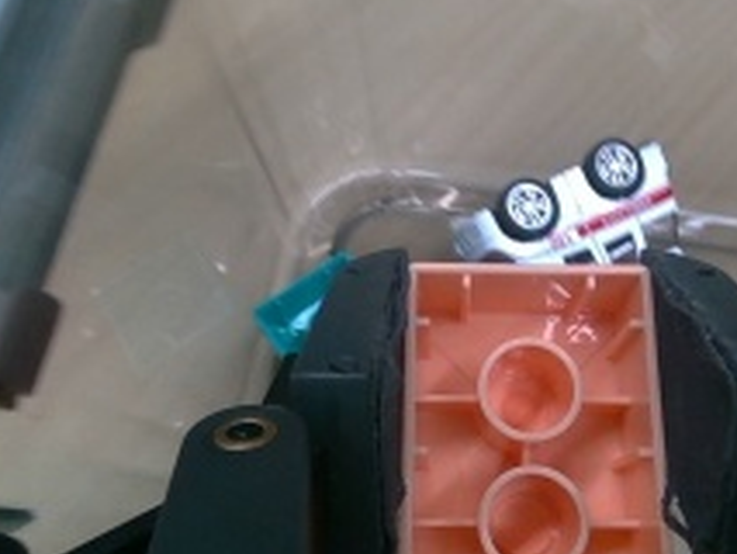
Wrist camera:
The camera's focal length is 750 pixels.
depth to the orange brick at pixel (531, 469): 8.6 centimetres
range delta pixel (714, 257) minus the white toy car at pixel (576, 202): 3.6 centimetres
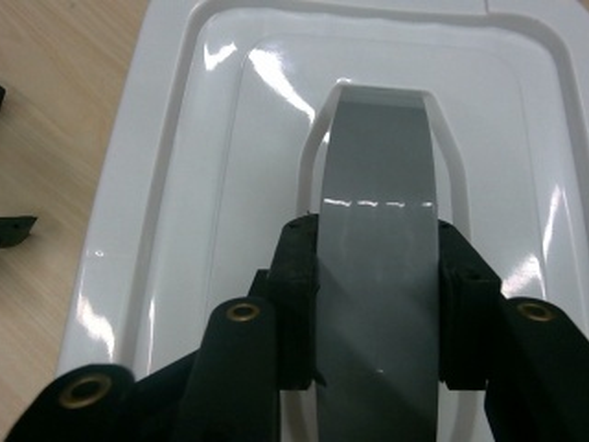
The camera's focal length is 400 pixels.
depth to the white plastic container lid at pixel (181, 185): 12.0 centimetres
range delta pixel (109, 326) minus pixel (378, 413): 2.3 centimetres
